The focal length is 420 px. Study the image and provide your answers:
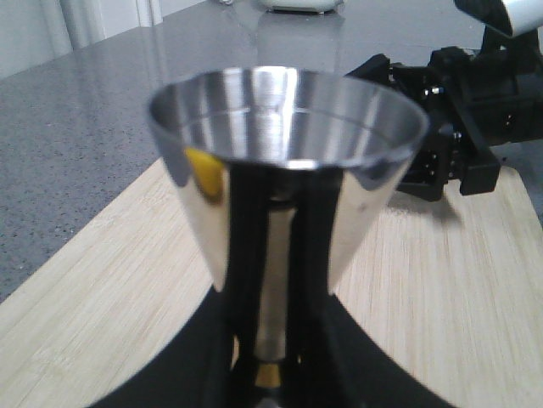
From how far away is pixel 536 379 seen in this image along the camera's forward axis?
0.179m

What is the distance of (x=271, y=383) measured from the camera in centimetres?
9.1

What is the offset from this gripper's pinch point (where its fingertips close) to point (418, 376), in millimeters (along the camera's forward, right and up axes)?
(64, 63, -48)

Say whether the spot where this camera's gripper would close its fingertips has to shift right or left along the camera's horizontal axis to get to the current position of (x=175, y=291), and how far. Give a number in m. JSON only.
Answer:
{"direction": "left", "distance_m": 0.050}

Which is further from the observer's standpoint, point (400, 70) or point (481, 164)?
point (400, 70)

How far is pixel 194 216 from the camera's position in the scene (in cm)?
7.8

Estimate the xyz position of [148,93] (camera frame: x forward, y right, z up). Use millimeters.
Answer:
(523, -154, 117)

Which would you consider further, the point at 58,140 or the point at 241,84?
the point at 58,140

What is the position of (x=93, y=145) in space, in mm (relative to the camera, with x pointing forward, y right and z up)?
(399, -169, 39)

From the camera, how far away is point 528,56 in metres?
0.266

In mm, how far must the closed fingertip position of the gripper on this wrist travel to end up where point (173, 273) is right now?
127

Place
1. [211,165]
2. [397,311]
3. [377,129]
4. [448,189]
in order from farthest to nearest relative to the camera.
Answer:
[448,189]
[397,311]
[377,129]
[211,165]

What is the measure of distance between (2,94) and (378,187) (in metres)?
0.566

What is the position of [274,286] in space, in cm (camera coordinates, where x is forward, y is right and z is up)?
(7.8, 0.0, -1.8)

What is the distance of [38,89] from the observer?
52.7 centimetres

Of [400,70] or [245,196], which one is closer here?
[245,196]

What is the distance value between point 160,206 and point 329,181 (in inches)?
9.29

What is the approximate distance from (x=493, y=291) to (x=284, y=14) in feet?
2.839

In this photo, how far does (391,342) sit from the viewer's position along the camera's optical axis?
194 millimetres

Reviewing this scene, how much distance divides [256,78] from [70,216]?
24.2 cm

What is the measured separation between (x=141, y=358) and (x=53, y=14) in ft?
2.035

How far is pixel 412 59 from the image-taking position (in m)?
0.665

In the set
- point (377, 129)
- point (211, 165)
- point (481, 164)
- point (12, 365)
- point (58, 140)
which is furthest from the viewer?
point (58, 140)

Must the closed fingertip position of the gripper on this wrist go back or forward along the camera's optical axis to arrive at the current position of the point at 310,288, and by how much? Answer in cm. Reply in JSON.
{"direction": "back", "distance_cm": 3.6}

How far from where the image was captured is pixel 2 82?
54.6 centimetres

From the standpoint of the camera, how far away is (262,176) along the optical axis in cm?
6.2

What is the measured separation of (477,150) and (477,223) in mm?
59
